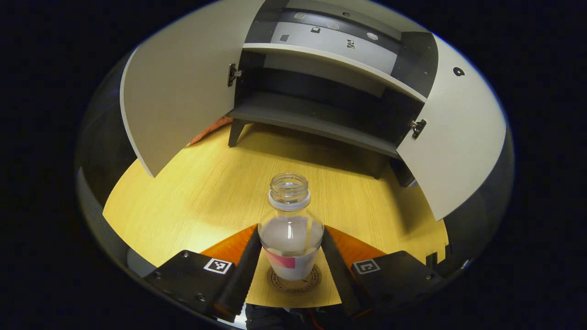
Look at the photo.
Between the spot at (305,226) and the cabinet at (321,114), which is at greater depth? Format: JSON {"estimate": "cabinet at (321,114)"}
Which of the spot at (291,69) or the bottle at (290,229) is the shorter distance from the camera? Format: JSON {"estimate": "bottle at (290,229)"}
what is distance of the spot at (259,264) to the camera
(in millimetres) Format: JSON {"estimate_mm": 188}
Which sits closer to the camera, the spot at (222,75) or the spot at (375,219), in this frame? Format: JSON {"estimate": "spot at (222,75)"}
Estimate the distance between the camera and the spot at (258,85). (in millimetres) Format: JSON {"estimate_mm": 431}
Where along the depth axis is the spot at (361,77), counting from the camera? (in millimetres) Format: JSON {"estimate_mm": 383}
